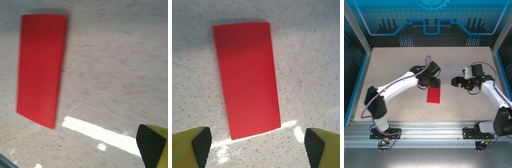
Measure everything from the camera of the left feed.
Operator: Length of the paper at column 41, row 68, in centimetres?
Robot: approx. 19.9 cm
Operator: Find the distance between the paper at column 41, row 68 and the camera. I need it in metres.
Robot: approx. 0.275 m
